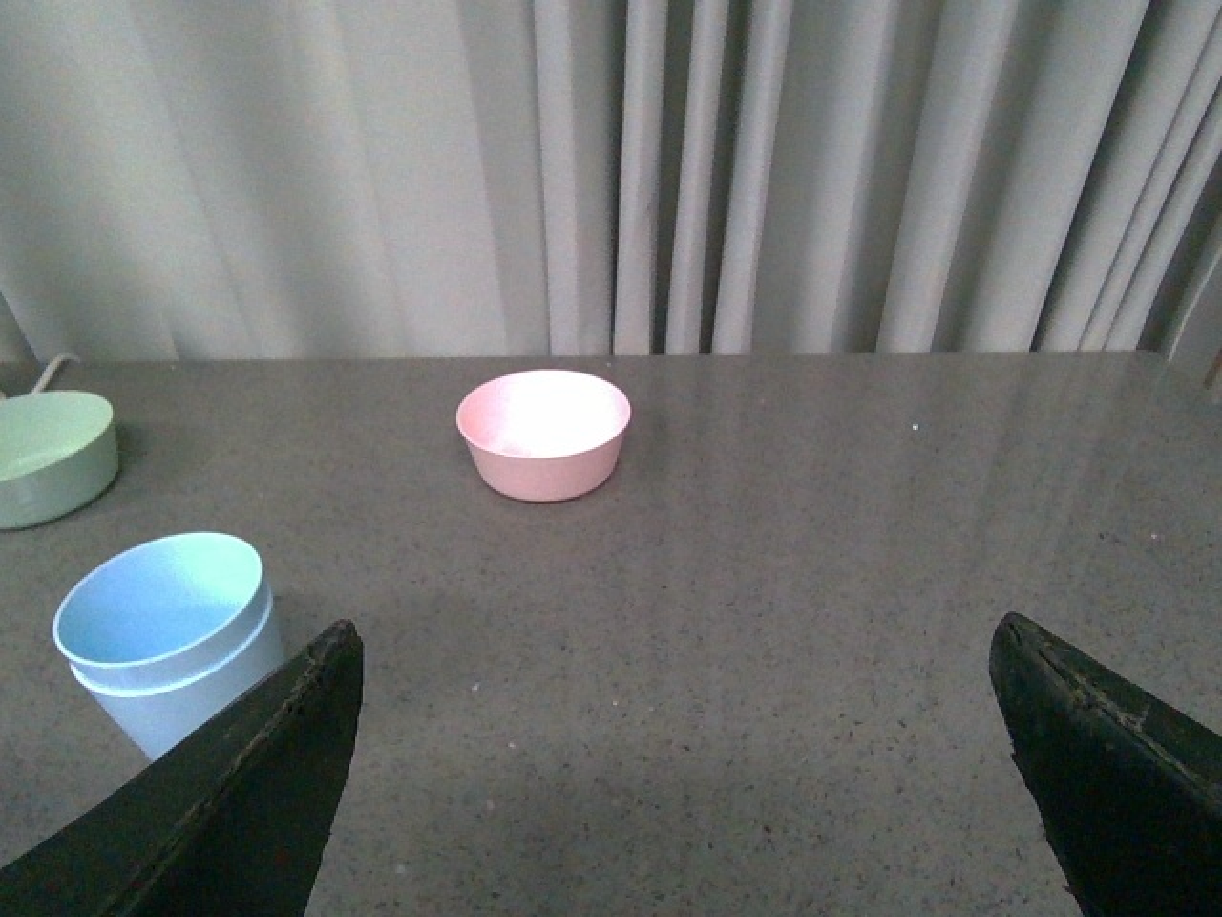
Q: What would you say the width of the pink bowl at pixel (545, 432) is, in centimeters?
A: 11.3 cm
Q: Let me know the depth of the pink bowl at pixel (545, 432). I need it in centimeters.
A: 57.7 cm
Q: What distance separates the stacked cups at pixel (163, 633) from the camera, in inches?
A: 13.5 in
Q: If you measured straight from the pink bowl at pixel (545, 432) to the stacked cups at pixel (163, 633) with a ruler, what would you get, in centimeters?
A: 29.7 cm
